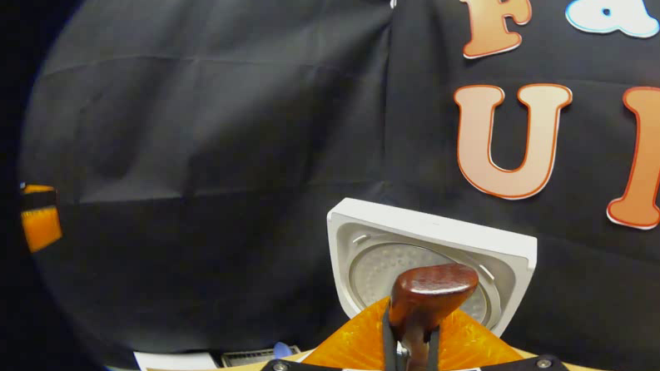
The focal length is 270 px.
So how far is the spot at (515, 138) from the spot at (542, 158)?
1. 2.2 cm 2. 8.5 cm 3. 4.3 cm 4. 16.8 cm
2
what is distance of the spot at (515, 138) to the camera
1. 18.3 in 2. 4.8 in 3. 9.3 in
1
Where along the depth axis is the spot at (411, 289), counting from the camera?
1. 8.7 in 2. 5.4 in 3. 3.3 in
3
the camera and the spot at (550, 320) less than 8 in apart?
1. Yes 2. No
2
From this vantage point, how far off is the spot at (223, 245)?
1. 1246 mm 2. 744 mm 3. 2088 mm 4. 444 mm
2
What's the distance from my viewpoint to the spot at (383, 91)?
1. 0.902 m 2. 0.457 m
1
